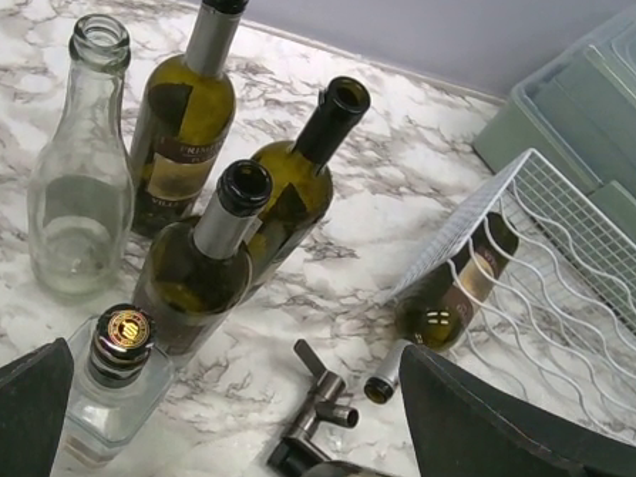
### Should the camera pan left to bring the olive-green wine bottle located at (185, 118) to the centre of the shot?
yes

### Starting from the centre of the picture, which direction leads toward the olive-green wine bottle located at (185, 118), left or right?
left

